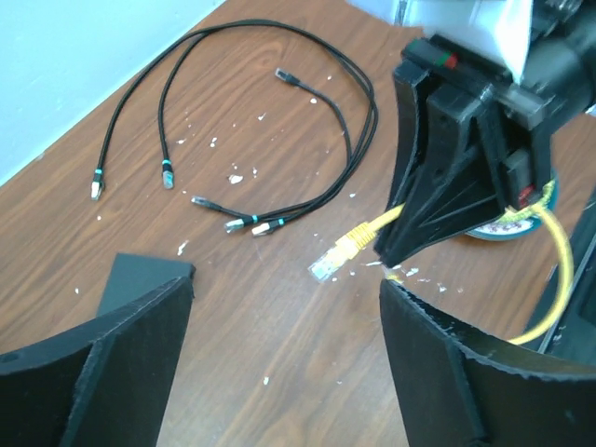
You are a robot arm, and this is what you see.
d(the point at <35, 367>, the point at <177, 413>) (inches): 16.5
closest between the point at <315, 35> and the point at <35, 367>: point at <35, 367>
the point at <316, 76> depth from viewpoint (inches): 24.1
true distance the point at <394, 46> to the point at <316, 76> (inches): 6.3
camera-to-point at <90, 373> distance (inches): 3.0
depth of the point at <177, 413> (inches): 16.6
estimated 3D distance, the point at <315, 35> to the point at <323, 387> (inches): 22.3
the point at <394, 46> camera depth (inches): 25.3
